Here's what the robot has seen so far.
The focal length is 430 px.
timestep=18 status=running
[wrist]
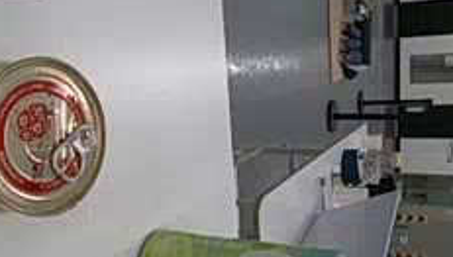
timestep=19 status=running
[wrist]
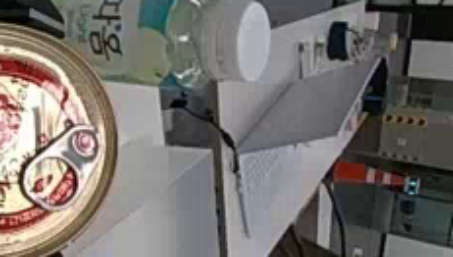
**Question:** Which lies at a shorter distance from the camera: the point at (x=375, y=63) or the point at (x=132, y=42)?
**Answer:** The point at (x=132, y=42)

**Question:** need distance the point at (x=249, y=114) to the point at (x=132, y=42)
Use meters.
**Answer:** 0.711 m

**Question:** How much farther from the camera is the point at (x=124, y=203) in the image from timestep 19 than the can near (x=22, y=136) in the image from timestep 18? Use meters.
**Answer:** 0.112 m

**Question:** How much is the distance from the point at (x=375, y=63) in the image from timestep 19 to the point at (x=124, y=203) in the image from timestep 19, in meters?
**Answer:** 0.777 m

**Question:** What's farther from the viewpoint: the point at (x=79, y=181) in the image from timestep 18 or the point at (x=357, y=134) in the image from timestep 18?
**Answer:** The point at (x=357, y=134) in the image from timestep 18

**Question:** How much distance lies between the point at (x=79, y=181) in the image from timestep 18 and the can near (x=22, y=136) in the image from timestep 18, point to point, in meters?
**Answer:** 0.041 m

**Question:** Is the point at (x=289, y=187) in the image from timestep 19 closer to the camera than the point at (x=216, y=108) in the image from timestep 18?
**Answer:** No

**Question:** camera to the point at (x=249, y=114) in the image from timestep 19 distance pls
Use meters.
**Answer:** 0.918 m

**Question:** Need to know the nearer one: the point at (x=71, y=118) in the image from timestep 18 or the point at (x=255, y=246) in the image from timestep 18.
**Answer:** The point at (x=71, y=118) in the image from timestep 18

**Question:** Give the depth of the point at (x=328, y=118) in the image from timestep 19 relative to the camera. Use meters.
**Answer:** 0.795 m

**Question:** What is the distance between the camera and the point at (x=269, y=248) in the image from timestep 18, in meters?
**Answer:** 0.281 m

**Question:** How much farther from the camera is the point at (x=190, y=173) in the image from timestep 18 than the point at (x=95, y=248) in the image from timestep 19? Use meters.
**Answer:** 0.113 m

